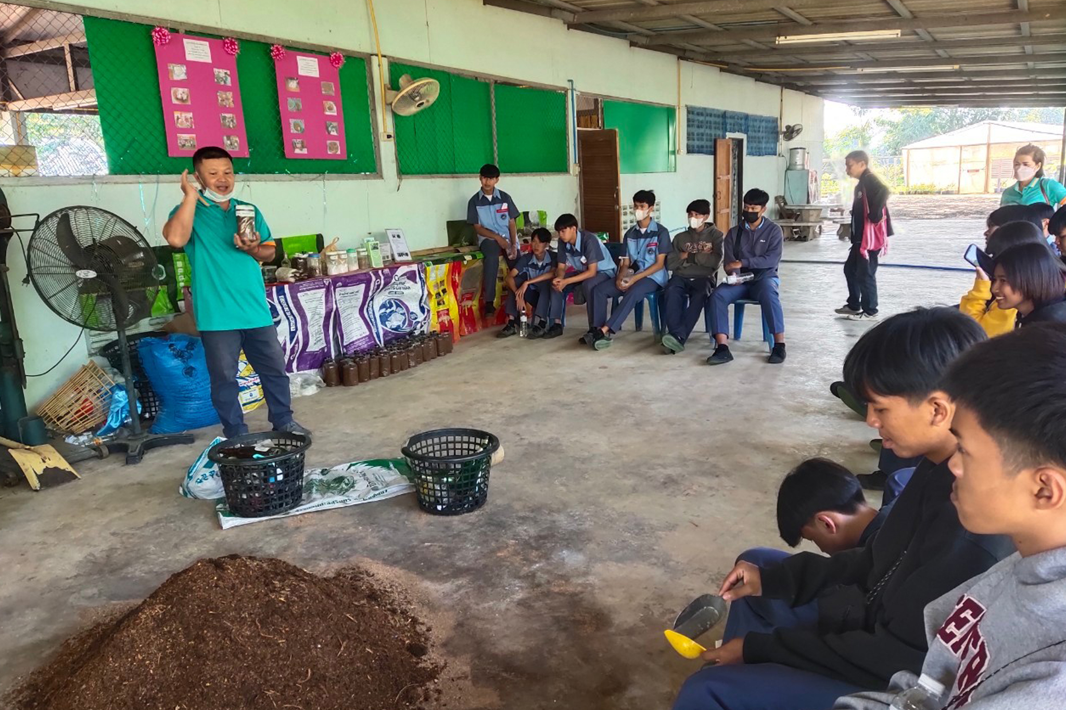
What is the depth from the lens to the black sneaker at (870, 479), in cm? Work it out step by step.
Edges: (856, 475), (887, 475)
True size across the view ≈ 12.8 cm
Size in pixels = 887 − 856 = 31 px
Focal length ≈ 730 px
Distance from the camera = focal length × true size ÷ size in pixels = 730 × 12.8 ÷ 31 = 301.4 cm
